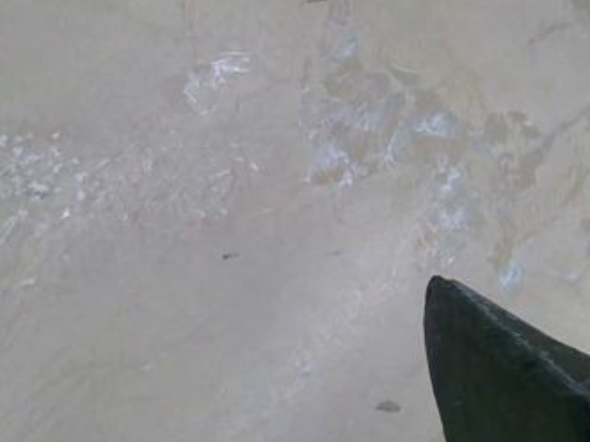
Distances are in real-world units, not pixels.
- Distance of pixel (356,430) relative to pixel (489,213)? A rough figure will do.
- approx 15 cm
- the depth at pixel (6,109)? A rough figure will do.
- 37 cm, roughly.
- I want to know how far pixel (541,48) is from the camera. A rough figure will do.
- I'd say 50 cm.
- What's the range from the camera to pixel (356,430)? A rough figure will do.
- Roughly 43 cm from the viewpoint.
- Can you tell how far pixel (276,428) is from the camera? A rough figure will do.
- 41 cm.
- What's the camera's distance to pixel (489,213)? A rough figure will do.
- 48 cm or so.
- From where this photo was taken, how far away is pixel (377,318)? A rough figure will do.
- The camera is 44 cm from pixel (377,318).
